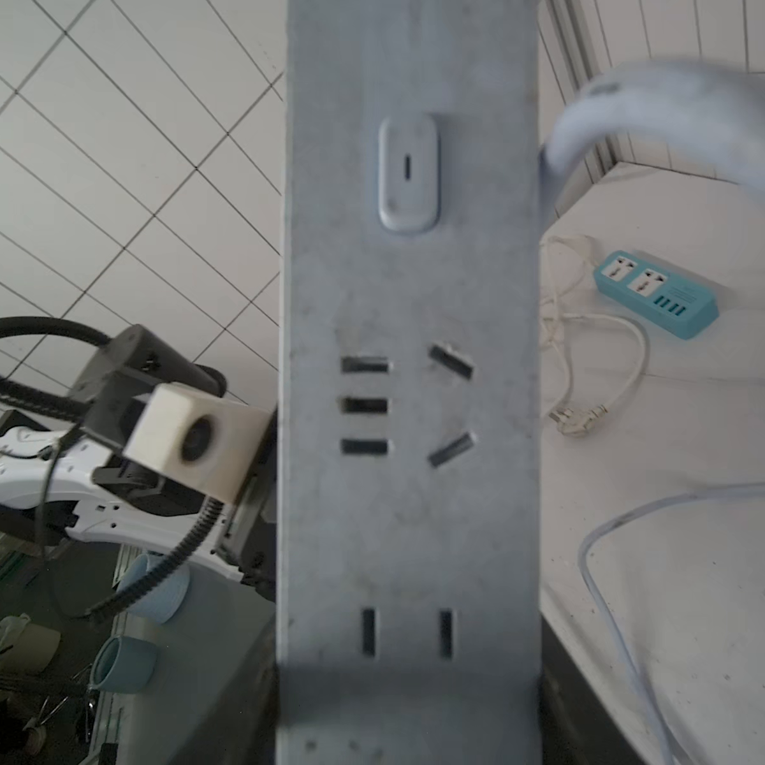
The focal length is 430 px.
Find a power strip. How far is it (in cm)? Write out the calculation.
Pixel: (661, 296)
Edges: (604, 262), (710, 322)
Size in pixels = sqrt((710 - 604)^2 + (322 - 262)^2) = 122 px
True size ≈ 15.3 cm
Distance = focal length * true size / size in pixels = 430 * 15.3 / 122 = 53.9 cm
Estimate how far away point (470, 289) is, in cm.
7.8
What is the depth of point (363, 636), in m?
0.078
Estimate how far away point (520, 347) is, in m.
0.079
